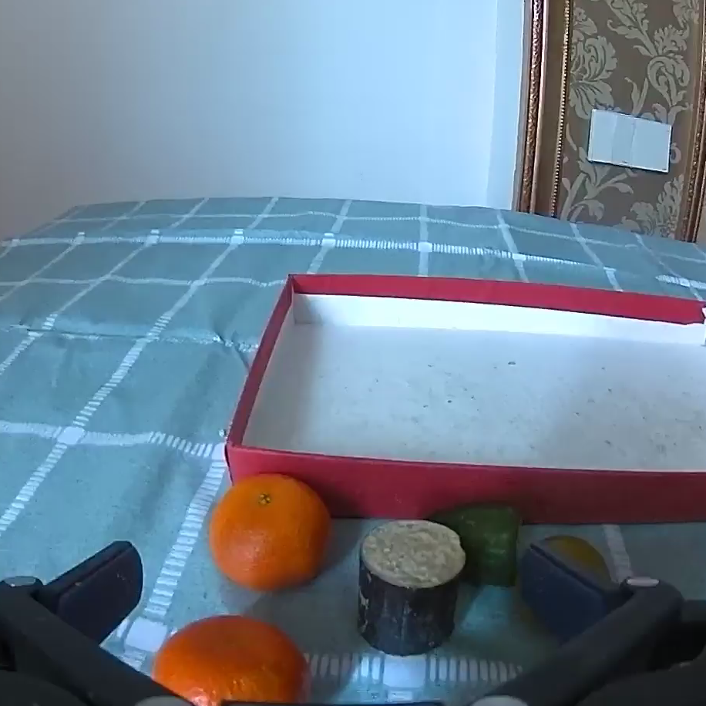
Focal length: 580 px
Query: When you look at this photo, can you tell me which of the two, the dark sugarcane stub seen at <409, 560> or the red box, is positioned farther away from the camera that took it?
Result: red box
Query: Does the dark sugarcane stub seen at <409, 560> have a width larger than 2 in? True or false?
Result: False
